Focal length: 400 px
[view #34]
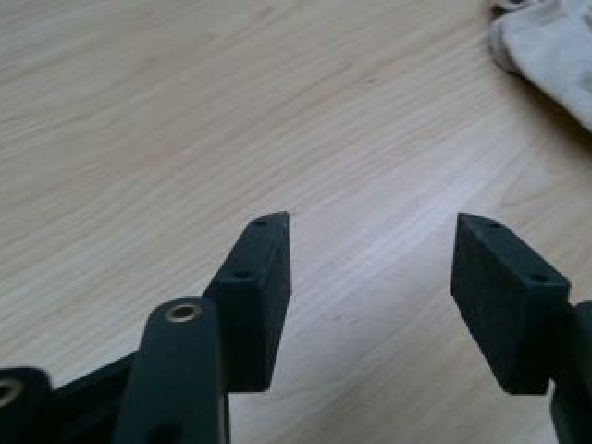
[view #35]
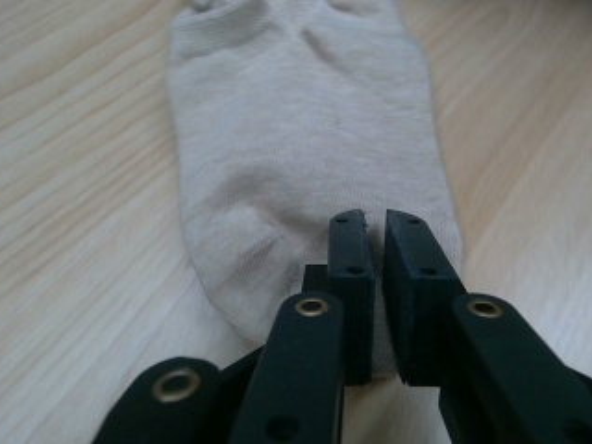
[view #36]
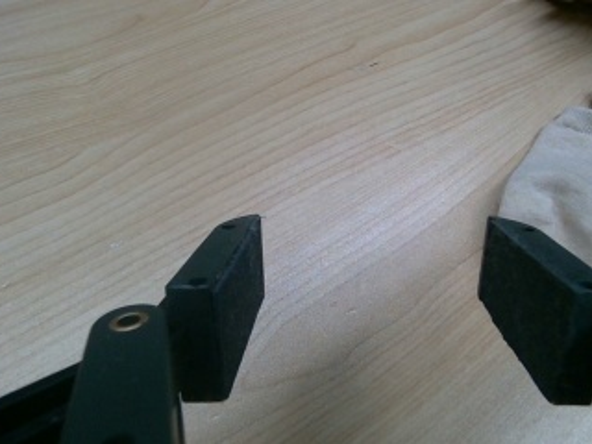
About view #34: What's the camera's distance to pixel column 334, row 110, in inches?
8.6 in.

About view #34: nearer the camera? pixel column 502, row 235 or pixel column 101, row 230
Pixel column 502, row 235.

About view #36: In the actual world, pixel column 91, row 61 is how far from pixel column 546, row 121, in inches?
9.6 in.

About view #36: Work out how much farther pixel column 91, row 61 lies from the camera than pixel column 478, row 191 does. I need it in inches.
2.2 in.

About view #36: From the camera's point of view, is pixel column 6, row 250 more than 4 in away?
Yes.

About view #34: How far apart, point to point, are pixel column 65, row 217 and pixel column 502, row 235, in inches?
7.4 in.

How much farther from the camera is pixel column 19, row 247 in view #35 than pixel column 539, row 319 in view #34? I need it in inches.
2.3 in.

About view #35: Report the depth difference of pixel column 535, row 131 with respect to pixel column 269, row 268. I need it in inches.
1.5 in.

